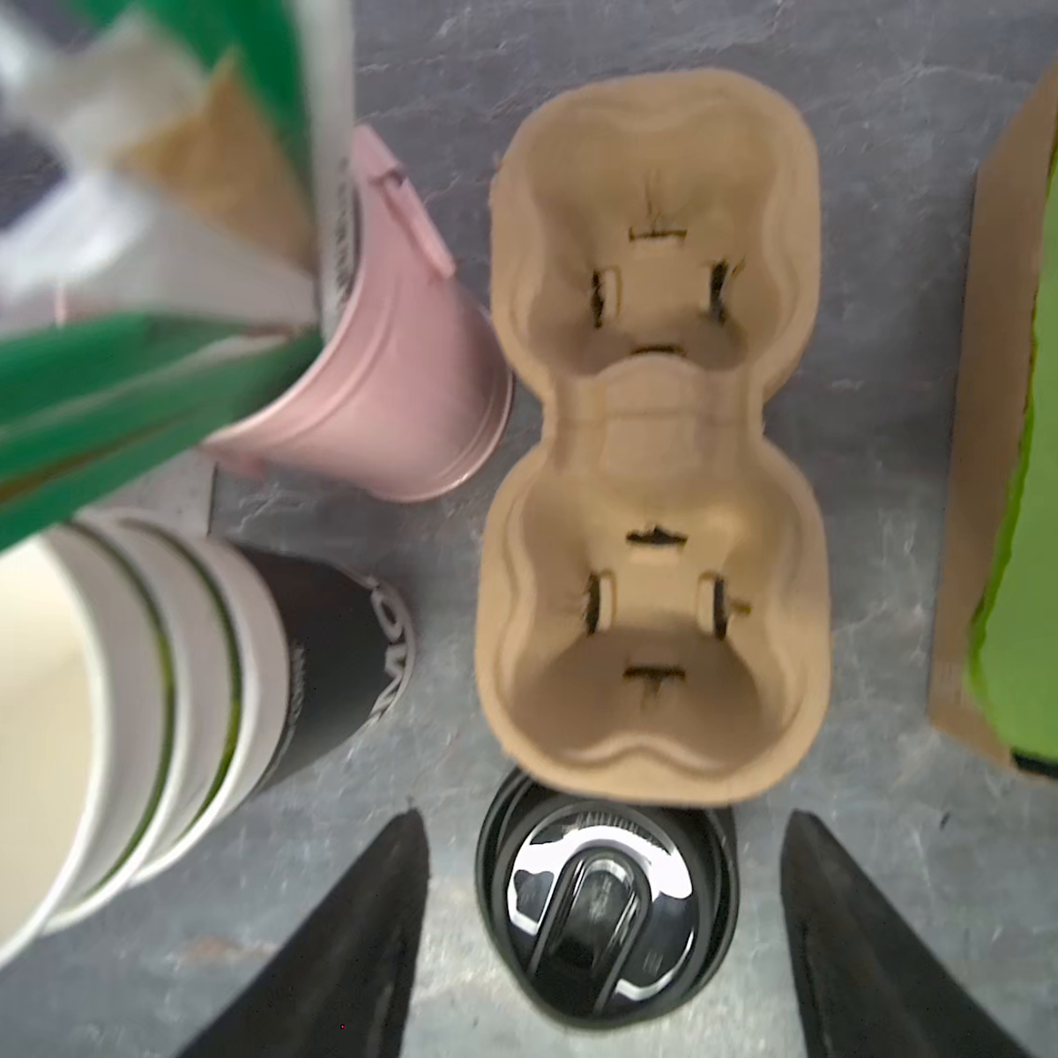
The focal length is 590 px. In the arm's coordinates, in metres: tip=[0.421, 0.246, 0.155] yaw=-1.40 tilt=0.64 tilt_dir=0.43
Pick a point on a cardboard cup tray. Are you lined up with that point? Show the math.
Cardboard cup tray: at (652, 459)
Where the gripper would land, going straight down: (653, 726)
Error right in the picture ≈ 0.002 m
Error up in the picture ≈ 0.078 m
Picture right, in the arm's axes = (cos(yaw), sin(yaw)) = (cos(-1.40), sin(-1.40)) = (0.170, -0.985)
Picture up, in the arm's axes = (-sin(yaw), cos(yaw)) = (0.985, 0.170)
Move = error right * picture right + error up * picture up = 0.002 * (0.170, -0.985) + 0.078 * (0.985, 0.170) = (0.077, 0.011) m
Goal = tip + move = (0.421, 0.246) + (0.077, 0.011) = (0.498, 0.257) m
Distance to move = sqrt(0.077^2 + 0.011^2) = 0.078 m
Lined up (within 0.02 m)? 0.078 >= 0.02, so no
